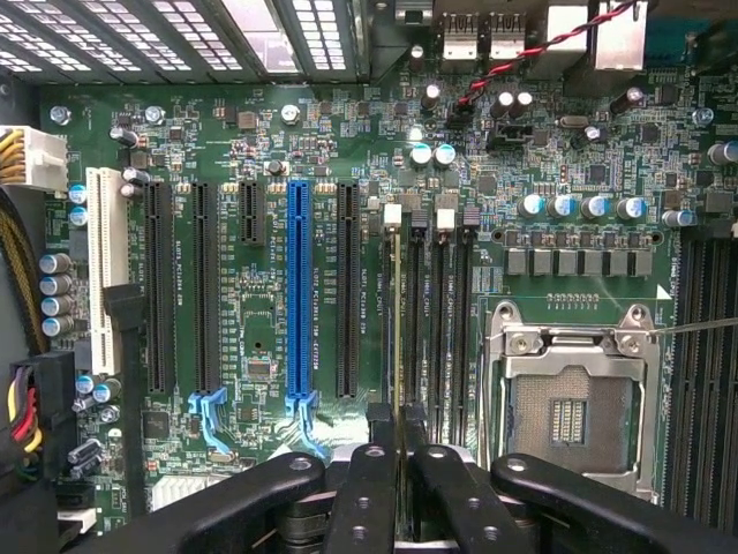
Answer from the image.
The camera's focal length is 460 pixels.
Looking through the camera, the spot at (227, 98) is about 19.2 centimetres away.
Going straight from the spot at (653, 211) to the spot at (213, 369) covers 19.9 centimetres.
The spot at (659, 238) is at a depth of 19.0 centimetres.
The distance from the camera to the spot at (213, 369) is 19.6 centimetres.
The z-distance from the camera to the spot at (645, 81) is 18.6 centimetres.
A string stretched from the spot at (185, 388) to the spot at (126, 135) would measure 11.1 centimetres.
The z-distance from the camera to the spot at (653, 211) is 18.9 centimetres.
